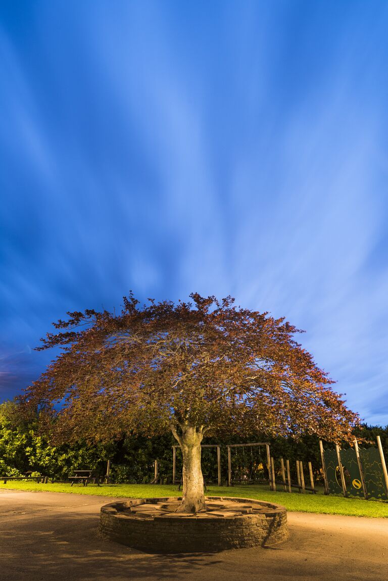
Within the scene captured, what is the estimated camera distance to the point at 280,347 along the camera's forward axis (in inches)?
355

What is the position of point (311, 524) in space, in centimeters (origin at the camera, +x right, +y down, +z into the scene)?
(305, 606, 1012)

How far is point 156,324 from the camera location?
9102mm

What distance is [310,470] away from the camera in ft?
58.0

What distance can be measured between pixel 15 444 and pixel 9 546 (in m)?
18.9

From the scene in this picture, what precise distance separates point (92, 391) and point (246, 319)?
4.00 metres

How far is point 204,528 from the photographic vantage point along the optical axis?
7.43 meters

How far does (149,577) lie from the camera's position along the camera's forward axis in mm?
5637

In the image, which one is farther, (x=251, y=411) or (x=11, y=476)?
(x=11, y=476)

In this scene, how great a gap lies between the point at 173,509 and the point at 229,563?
400 centimetres

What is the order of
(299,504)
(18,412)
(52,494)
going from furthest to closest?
(52,494)
(299,504)
(18,412)

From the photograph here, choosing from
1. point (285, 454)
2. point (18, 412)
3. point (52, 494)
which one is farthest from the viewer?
point (285, 454)

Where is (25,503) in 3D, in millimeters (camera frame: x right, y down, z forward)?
(-5986, 7583, 13859)

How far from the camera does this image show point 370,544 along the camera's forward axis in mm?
7824

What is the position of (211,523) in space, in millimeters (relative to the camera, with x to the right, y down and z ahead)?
(333, 4459, 7461)

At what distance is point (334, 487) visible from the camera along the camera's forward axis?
16.7 m

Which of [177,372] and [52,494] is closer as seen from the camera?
[177,372]

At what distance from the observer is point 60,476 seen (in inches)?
948

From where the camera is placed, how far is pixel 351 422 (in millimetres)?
9078

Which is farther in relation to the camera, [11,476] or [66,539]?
[11,476]

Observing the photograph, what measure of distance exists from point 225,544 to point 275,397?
9.89 feet

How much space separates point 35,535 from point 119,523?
6.95ft

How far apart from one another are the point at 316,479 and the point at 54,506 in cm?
1440
